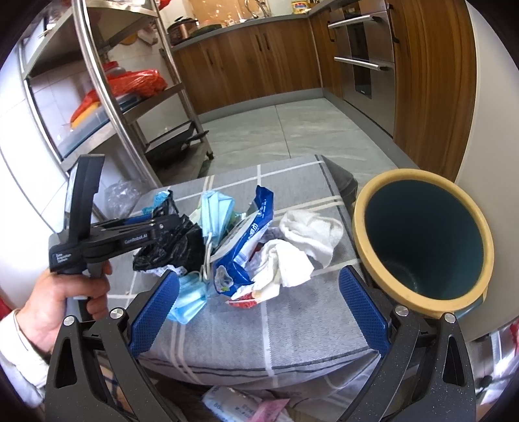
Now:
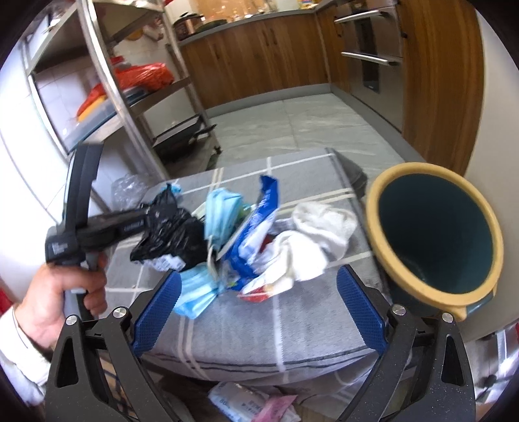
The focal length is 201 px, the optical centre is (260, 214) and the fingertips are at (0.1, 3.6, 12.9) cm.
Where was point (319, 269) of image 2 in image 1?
[306, 275]
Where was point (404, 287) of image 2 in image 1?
[389, 293]
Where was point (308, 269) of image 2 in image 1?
[296, 276]
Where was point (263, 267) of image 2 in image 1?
[253, 273]
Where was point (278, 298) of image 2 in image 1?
[265, 305]
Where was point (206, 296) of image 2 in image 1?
[196, 303]
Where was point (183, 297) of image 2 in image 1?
[174, 303]
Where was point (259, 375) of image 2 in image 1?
[248, 379]
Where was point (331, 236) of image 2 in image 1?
[318, 244]
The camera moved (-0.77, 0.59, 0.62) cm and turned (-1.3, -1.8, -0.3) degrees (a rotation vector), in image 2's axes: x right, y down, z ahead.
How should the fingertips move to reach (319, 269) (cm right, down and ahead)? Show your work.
In image 1: (306, 275)
Lens distortion: small
Corrected for the turn = (306, 275) rotated by (1.3, 1.8, 0.3) degrees = (312, 271)
Parallax in x = 312 - 319 = -7 px, too small to triangulate
Depth by eye ~ 19.8 cm
Right of the camera ~ 6.2 cm
Down from the camera ~ 5.7 cm
Offset = (right, down, depth) - fingertips = (6.2, 5.7, 19.8) - (0.1, 3.6, 12.9) = (6.1, 2.1, 6.9) cm
Between the fingers? no
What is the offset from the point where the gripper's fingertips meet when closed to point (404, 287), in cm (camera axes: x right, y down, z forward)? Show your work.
In image 1: (389, 293)
Lens distortion: too large to triangulate
Depth by eye ~ 16.6 cm
Right of the camera ~ 15.7 cm
Down from the camera ~ 7.9 cm
Offset = (right, down, depth) - fingertips = (15.7, 7.9, 16.6) - (0.1, 3.6, 12.9) = (15.6, 4.3, 3.7) cm
Between the fingers? no
